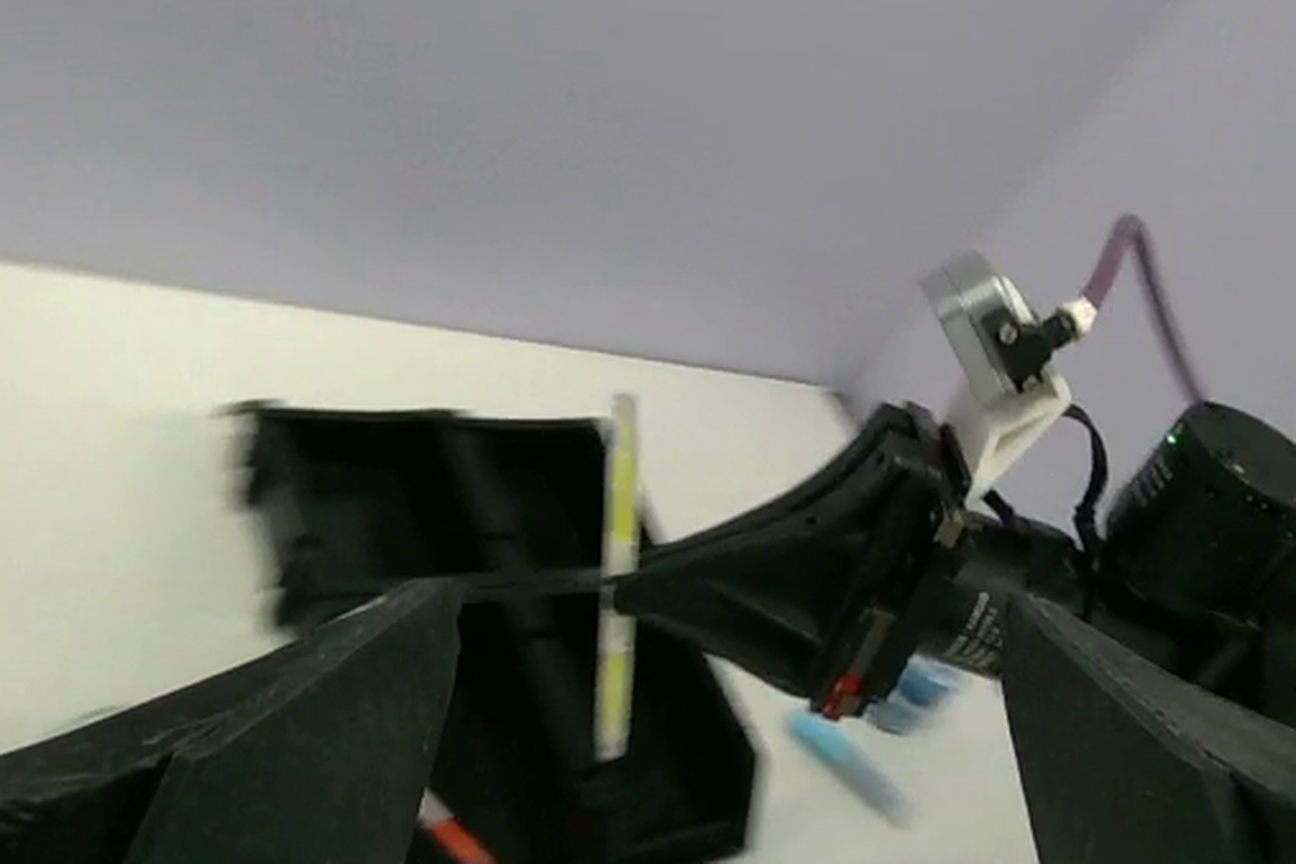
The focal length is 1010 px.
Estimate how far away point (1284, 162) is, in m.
0.795
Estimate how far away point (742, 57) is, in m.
0.739
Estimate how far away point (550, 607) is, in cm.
61.1
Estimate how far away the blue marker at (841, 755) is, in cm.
76.6
